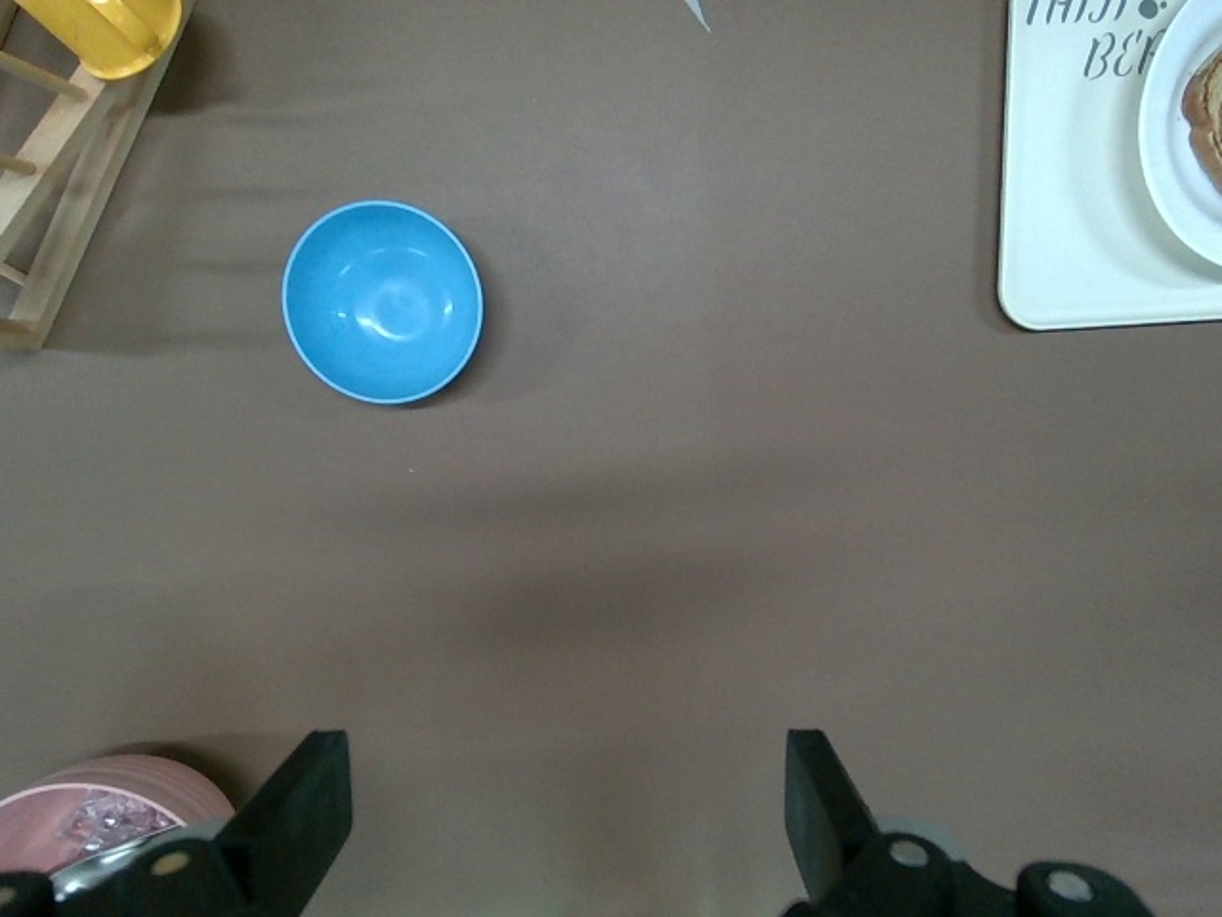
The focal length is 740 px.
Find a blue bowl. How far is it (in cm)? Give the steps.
Pixel: (384, 297)
Edge pixels: (382, 201), (382, 402)
Apparent span = 402 - 201 = 201 px
True span ≈ 13.7 cm
Distance from the camera = focal length · true span / apparent span = 740 · 13.7 / 201 = 50.4 cm
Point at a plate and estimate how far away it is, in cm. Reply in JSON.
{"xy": [1186, 195], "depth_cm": 55.2}
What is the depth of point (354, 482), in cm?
57.1
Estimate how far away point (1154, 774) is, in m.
0.645
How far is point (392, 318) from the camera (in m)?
0.540
